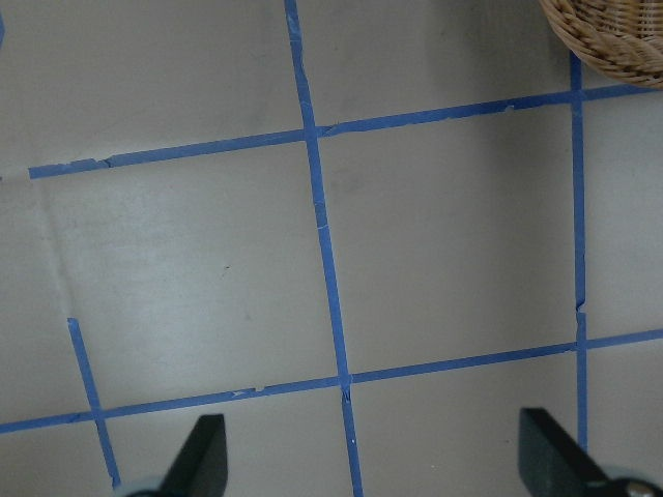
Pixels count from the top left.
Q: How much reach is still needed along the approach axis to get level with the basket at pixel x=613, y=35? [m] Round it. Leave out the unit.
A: 0.26
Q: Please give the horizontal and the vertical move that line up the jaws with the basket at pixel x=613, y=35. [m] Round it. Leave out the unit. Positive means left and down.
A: (-0.22, -0.21)
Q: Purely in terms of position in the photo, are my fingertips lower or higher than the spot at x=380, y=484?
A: higher
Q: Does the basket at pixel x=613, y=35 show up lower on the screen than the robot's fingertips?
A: no
